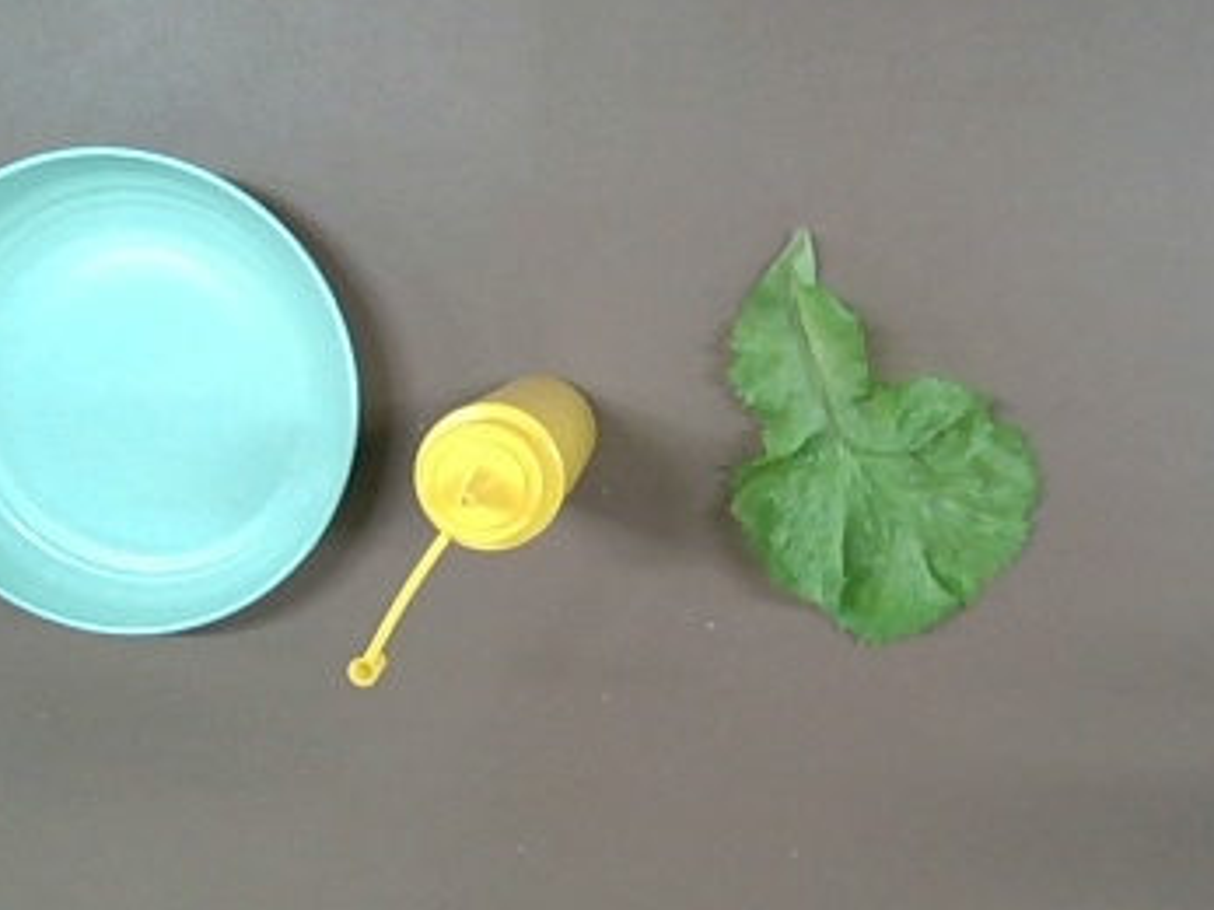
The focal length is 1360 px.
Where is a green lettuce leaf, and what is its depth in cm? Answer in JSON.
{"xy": [879, 477], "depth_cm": 56.0}
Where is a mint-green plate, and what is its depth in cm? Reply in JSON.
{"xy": [117, 393], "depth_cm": 56.5}
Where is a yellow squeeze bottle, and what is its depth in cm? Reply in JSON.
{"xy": [502, 470], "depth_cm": 42.1}
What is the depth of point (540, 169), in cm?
55.3
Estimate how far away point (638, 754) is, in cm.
59.2
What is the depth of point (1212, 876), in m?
0.595
